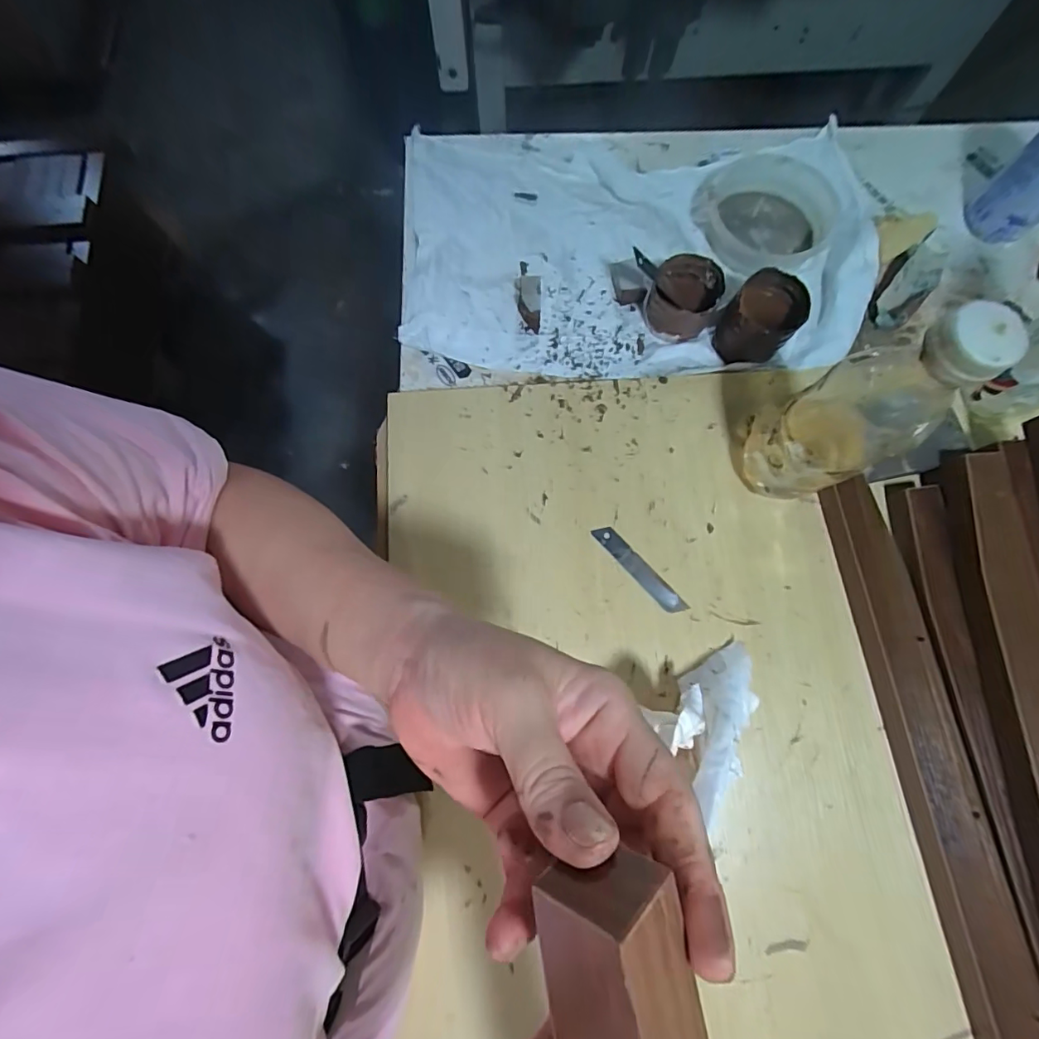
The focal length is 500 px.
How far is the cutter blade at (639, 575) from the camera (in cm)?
43.7
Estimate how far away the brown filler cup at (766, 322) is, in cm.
46.6
